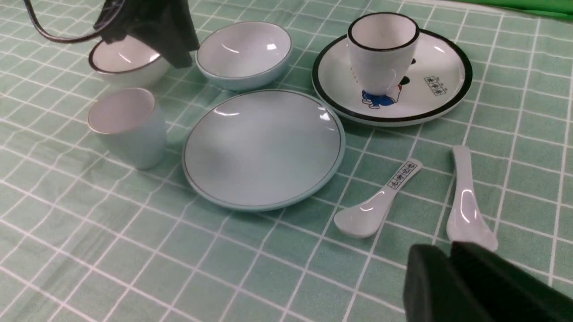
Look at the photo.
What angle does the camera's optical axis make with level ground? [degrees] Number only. 49
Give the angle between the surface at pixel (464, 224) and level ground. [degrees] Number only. 1
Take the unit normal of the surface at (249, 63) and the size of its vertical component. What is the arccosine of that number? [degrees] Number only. 11
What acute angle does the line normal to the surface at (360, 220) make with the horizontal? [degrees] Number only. 70
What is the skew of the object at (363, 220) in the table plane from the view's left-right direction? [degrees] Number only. 41
